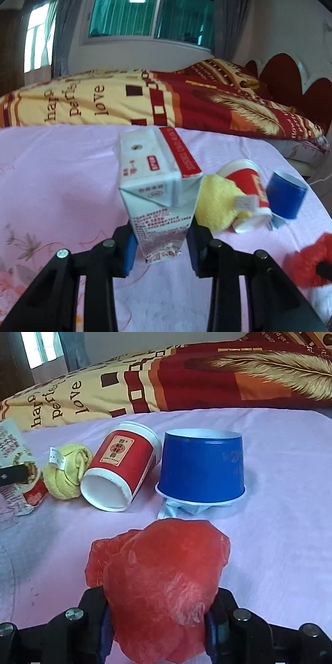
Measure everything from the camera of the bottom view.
[request] will need to grip the red paper cup at (122,465), how wide is it
A. 11.8 cm B. 5.4 cm C. 2.5 cm
[reply] B.
[request] How far back from the lens is the red paper cup at (122,465)?
A. 5.0 cm B. 10.4 cm C. 21.7 cm
[reply] C.
[request] Work out how far the crumpled pale scrap at (180,509) is from the crumpled red plastic bag at (161,581).
A. 12.9 cm B. 3.5 cm C. 6.7 cm D. 1.8 cm
[reply] A.
[request] Looking at this picture, how long is the red paper cup at (122,465)?
A. 10.1 cm B. 5.3 cm
[reply] A.
